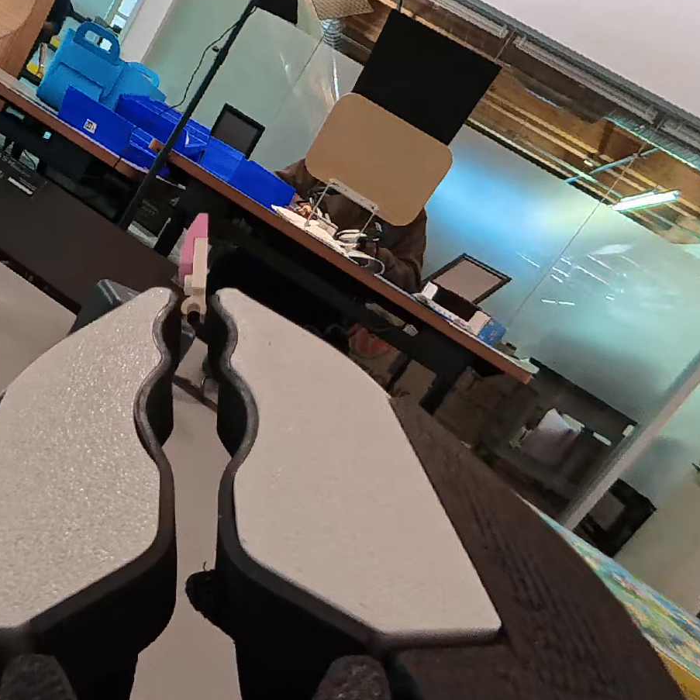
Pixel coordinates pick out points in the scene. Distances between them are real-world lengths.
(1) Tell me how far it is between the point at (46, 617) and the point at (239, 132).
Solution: about 277.3 centimeters
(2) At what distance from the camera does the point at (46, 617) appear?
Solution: about 6.0 centimeters
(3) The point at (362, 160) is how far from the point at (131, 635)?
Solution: about 172.5 centimeters
